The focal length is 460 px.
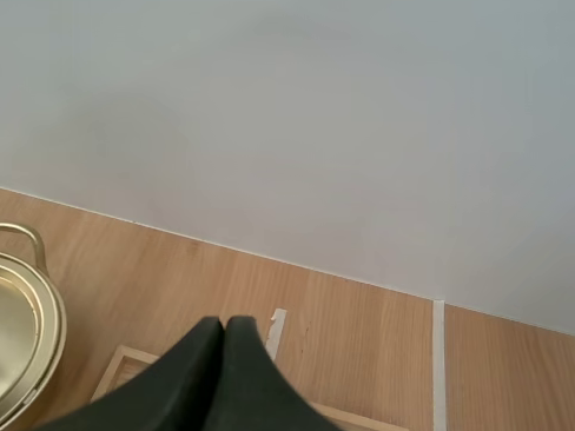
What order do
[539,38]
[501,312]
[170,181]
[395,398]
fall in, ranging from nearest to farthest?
1. [539,38]
2. [395,398]
3. [170,181]
4. [501,312]

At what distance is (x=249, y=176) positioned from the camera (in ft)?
1.39

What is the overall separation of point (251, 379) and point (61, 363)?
39.1 centimetres

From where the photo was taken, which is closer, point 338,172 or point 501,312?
point 338,172

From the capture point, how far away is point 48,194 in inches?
20.24

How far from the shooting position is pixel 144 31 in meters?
0.33

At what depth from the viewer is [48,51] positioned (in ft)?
1.20

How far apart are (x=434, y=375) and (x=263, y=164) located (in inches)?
10.27

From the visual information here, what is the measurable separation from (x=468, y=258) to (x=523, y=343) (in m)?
0.12

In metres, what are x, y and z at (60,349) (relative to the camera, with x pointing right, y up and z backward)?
(-0.172, -0.101, -0.341)

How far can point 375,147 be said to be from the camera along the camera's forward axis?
0.37 m

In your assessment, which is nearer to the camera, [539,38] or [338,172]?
[539,38]

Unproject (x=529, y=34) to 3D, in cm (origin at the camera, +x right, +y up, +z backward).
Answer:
(14.9, 11.2, -28.2)

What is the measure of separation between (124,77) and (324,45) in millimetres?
169

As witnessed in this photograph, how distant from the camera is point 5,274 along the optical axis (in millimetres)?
377

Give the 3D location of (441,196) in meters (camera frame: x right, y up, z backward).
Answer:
(0.131, 0.017, -0.392)

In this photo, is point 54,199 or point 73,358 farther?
point 54,199

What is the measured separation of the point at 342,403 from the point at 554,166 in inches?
10.48

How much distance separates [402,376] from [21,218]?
43.9 centimetres

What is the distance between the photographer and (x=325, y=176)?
15.88 inches

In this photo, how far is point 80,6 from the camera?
12.97 inches

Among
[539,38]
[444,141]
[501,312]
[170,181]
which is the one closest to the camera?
[539,38]

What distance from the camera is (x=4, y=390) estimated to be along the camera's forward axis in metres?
0.32
